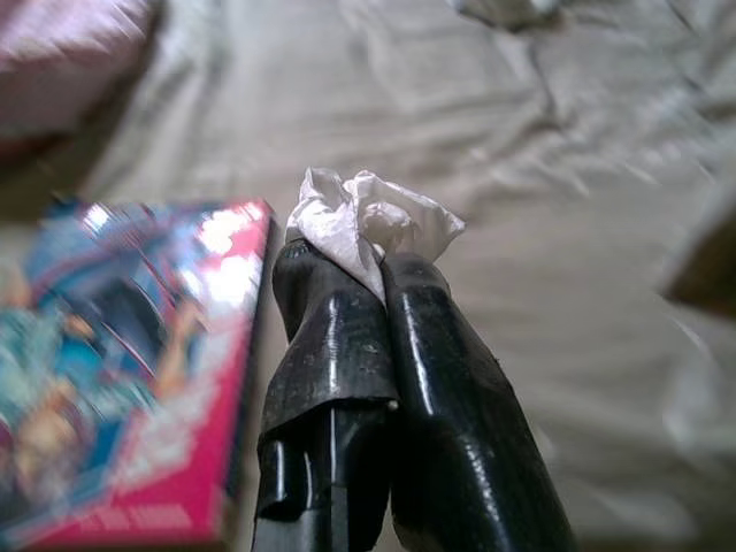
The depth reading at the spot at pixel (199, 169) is 367mm.
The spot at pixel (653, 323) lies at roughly 255mm from the camera.
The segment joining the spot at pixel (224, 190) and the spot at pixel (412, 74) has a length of 223mm.
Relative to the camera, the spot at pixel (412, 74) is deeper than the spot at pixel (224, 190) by 100mm.
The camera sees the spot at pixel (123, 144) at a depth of 385mm.
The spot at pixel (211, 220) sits 312mm from the camera.
